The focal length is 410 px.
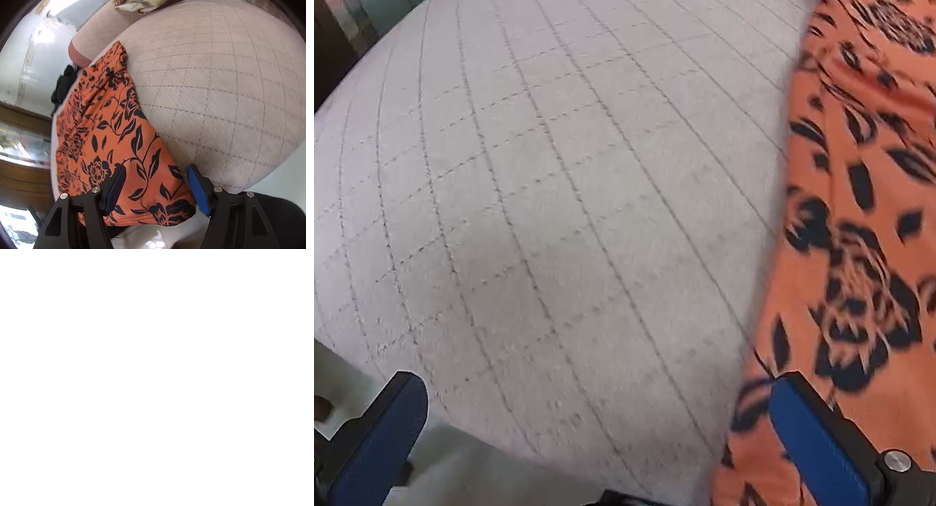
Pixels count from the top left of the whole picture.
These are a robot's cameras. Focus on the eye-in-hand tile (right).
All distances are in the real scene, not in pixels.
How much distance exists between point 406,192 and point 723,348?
0.591ft

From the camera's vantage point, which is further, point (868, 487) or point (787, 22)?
point (787, 22)

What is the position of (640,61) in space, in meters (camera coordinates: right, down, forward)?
(0.011, -0.118, 0.230)

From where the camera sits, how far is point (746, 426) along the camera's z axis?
0.431 ft

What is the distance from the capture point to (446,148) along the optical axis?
20.7 centimetres

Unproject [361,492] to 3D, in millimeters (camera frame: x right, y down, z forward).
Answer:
(-53, 50, 59)

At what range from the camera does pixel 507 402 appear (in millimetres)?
159

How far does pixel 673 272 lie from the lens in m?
0.166

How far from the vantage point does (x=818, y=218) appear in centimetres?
15.5

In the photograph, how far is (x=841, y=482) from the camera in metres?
0.067

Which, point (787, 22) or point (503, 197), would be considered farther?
point (787, 22)

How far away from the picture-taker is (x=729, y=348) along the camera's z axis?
0.153m

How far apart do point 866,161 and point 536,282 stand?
16.9cm

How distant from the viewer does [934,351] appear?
0.132 m

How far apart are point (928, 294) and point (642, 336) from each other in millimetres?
130

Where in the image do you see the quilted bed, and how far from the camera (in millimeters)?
(530, 148), 200 millimeters

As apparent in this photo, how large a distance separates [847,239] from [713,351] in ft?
0.242

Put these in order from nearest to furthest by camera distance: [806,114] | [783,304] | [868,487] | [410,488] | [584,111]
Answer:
1. [868,487]
2. [783,304]
3. [806,114]
4. [584,111]
5. [410,488]
